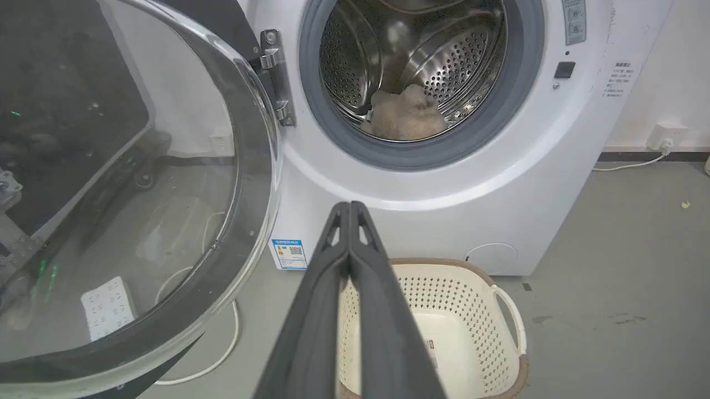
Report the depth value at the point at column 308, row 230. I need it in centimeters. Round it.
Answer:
Somewhere near 58 centimeters.
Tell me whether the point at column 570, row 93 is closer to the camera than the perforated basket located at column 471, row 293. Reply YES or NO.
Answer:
YES
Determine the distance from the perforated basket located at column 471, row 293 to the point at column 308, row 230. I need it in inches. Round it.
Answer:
It comes to 14 inches.
